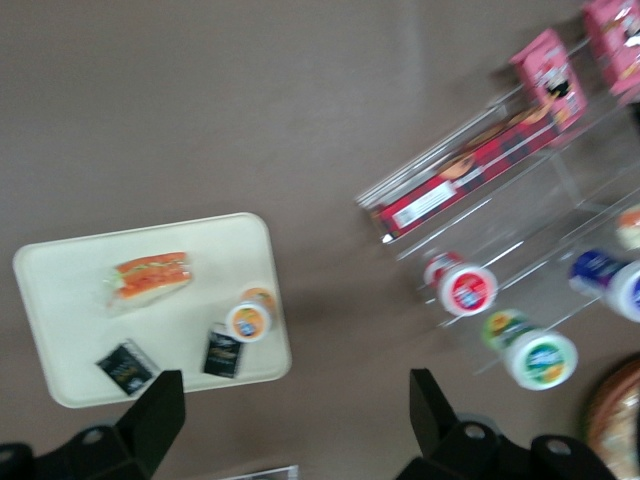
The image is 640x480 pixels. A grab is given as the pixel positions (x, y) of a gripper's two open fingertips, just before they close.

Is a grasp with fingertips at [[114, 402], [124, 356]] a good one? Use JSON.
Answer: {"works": false, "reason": "finger_hits_object"}

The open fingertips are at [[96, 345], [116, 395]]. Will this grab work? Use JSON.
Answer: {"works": false, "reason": "slips"}

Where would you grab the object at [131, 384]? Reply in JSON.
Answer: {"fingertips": [[122, 338], [142, 388]]}

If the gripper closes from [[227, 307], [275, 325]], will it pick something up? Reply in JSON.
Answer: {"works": true}

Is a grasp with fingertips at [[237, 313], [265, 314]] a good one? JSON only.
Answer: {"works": false, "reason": "too_narrow"}

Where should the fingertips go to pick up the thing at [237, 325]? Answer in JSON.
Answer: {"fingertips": [[227, 303], [276, 325]]}

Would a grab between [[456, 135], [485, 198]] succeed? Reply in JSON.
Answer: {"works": true}

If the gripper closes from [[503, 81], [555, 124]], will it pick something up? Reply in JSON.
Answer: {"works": false, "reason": "slips"}

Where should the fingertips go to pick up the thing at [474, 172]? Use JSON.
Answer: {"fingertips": [[446, 152], [471, 195]]}

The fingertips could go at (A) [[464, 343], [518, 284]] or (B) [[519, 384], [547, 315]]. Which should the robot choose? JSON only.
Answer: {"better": "B", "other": "misses"}

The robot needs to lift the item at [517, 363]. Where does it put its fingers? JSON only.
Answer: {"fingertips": [[500, 376], [554, 320]]}

